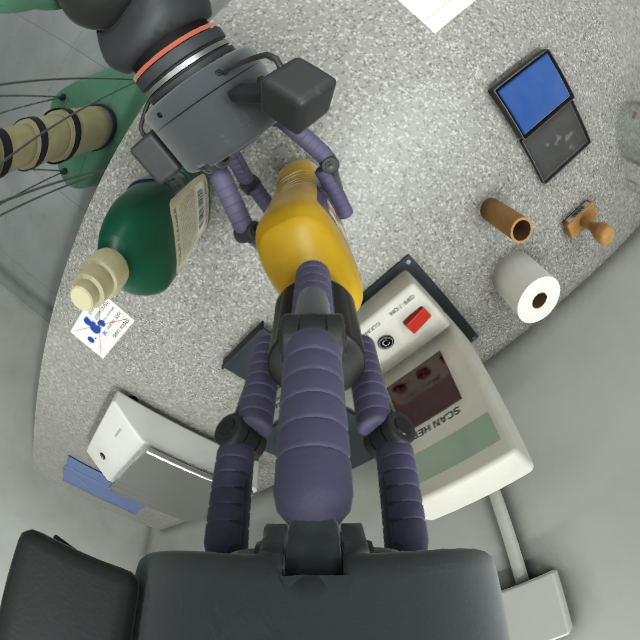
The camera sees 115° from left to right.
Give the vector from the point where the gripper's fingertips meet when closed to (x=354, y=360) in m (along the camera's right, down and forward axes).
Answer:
(0.016, 0.006, -0.015)

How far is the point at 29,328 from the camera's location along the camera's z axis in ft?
4.096

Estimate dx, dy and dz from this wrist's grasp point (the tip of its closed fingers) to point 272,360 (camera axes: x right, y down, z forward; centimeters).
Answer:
(-1.5, 0.6, -1.6)

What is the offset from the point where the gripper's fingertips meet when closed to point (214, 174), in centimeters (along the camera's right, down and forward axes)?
(-6.3, -9.9, 4.4)

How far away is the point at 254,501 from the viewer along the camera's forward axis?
29.77 inches

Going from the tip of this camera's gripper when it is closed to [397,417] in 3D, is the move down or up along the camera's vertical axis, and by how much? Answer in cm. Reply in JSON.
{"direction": "down", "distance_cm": 2.6}

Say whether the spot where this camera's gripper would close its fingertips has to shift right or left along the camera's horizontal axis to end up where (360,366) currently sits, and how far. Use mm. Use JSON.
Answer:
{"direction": "right", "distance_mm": 18}

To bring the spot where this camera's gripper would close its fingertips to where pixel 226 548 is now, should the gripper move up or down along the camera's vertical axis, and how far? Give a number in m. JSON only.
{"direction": "down", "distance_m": 0.057}

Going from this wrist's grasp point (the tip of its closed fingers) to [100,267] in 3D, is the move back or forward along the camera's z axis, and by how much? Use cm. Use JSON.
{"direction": "forward", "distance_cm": 2.6}

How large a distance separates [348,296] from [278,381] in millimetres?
47

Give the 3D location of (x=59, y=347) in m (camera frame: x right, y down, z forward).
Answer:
(-0.474, 0.050, 0.443)

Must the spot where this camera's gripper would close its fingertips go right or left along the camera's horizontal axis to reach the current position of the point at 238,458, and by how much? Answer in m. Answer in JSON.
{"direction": "left", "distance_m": 0.025}

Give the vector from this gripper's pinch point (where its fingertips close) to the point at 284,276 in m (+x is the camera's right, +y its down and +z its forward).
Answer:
(-0.015, -0.031, 0.025)

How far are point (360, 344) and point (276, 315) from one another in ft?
0.124

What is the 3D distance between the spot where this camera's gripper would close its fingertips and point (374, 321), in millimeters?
259

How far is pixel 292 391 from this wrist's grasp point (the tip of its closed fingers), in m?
0.072

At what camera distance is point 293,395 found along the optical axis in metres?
0.060

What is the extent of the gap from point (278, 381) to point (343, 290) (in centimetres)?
4.8

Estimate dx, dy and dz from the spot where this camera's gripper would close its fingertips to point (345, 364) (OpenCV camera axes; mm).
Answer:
(12, 8, -14)

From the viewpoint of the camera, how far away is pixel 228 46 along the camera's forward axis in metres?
0.134
